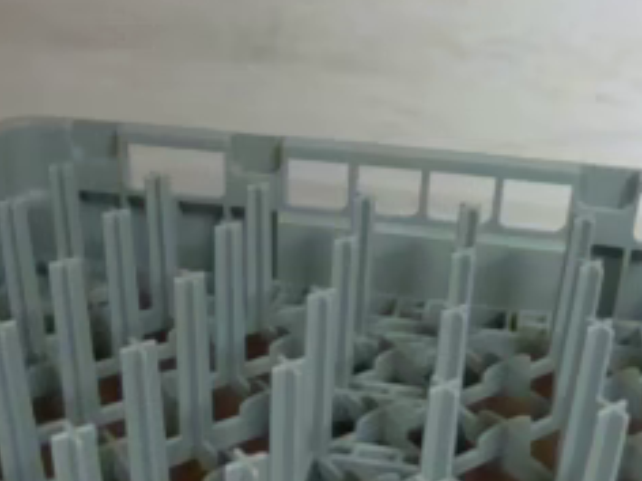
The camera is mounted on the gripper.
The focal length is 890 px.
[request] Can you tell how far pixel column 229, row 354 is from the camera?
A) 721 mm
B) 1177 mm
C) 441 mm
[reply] C)
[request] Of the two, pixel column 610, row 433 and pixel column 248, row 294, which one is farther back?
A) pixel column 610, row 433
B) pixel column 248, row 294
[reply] B)
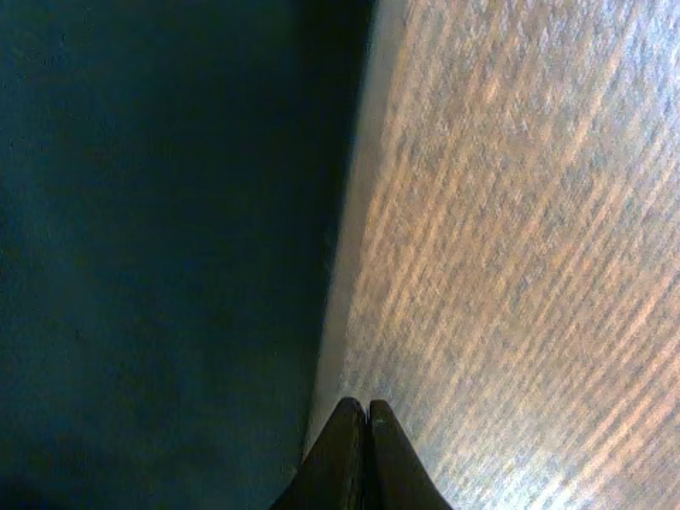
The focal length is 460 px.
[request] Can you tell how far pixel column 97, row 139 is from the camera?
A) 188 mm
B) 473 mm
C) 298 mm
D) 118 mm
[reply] D)
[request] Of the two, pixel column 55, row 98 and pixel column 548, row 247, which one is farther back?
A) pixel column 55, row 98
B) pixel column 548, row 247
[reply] A)
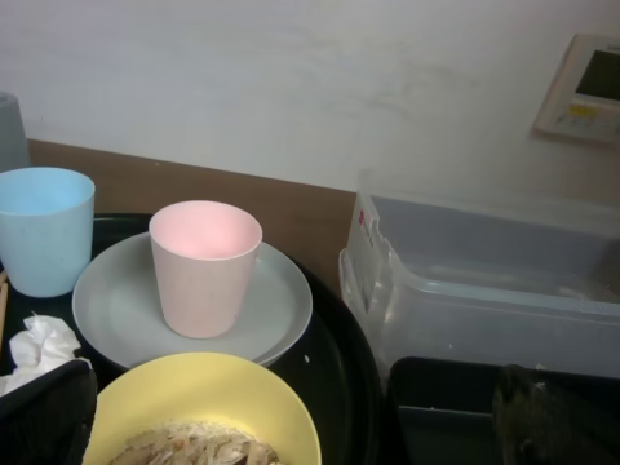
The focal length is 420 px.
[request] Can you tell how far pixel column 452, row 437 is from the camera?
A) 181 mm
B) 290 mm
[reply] B)
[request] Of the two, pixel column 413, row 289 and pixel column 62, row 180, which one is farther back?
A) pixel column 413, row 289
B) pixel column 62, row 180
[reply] B)
